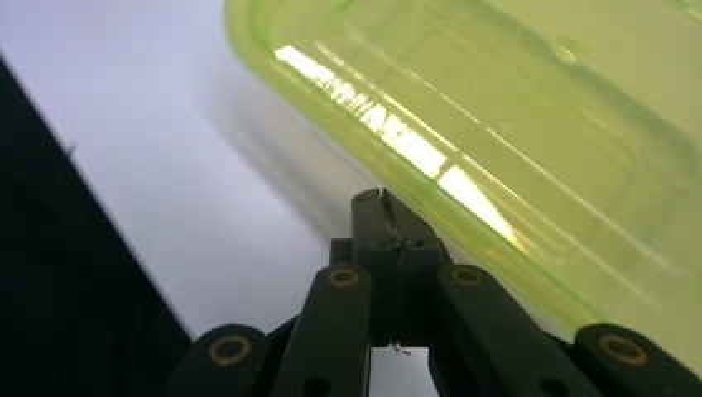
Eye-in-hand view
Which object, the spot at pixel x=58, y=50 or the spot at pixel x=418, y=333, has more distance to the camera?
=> spot at pixel x=58, y=50
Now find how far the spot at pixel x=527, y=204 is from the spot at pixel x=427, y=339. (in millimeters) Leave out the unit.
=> 88
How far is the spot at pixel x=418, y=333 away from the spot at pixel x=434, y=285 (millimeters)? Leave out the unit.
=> 13
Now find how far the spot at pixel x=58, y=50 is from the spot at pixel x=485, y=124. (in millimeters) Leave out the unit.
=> 181
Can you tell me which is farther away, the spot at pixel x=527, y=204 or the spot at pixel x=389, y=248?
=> spot at pixel x=527, y=204
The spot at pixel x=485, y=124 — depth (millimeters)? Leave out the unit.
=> 155
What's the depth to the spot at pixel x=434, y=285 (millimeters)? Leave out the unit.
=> 73
